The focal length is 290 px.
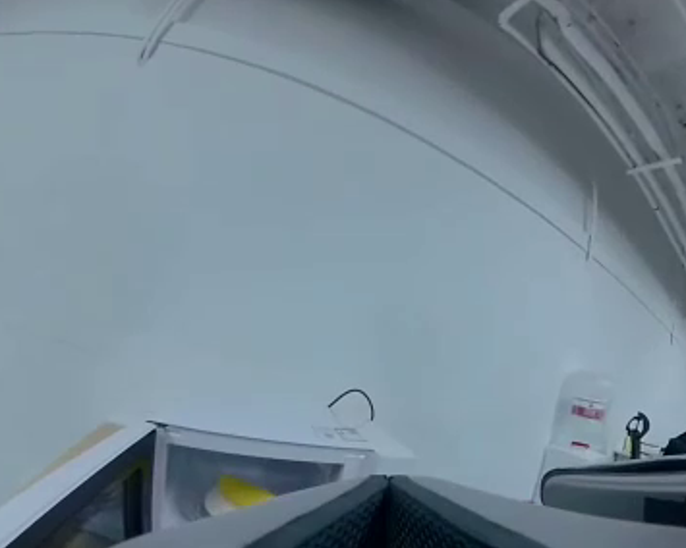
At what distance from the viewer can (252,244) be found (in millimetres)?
902

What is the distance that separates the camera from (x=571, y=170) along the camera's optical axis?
1.58m

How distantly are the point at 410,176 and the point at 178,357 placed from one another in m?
1.03

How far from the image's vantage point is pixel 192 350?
0.79 meters

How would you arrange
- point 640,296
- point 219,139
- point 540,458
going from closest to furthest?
point 219,139
point 540,458
point 640,296

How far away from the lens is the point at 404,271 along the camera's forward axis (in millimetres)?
1062

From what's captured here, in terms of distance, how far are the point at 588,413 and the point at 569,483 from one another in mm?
1738

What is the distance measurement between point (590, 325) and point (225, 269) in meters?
2.00

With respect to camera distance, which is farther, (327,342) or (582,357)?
(582,357)

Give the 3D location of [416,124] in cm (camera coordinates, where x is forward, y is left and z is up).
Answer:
(119.4, -29.6, 64.9)

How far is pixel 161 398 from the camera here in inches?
29.11

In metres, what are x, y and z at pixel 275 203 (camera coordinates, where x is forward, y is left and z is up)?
(0.948, 0.217, 0.229)

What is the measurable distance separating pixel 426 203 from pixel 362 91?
0.53m

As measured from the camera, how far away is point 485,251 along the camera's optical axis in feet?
3.96

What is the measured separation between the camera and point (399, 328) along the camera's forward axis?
101.7cm

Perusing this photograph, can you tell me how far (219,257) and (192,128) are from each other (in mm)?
448

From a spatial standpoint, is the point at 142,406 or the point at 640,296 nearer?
the point at 142,406

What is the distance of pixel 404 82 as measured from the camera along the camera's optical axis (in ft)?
4.00

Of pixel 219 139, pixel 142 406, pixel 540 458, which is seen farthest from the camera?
pixel 540 458

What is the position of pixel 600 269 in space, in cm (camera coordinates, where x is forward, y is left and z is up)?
(153.5, -169.0, 10.8)

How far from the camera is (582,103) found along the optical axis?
47.01 inches

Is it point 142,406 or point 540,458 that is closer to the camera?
point 142,406

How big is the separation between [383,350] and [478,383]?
1.590ft
